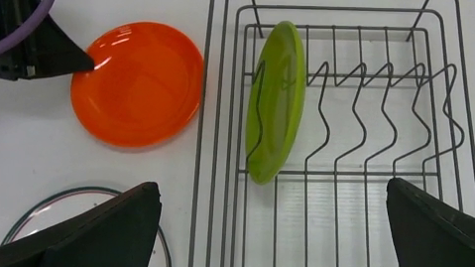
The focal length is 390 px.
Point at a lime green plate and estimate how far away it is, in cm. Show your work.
Location: (277, 99)
Edges: (261, 184), (291, 23)
Size in the image = sqrt((291 - 261)^2 + (184 - 23)^2) = 164 px
Physical size: about 14.1 cm
Depth = focal length * physical size / size in the image = 390 * 14.1 / 164 = 33.5 cm
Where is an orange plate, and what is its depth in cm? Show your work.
Location: (140, 95)
Edges: (73, 78), (199, 90)
Size in the image = sqrt((199 - 73)^2 + (90 - 78)^2) = 127 px
Physical size: about 14.0 cm
Depth = focal length * physical size / size in the image = 390 * 14.0 / 127 = 43.0 cm
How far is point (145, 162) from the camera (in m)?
0.424
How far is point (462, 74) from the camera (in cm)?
45.6
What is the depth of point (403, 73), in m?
0.456
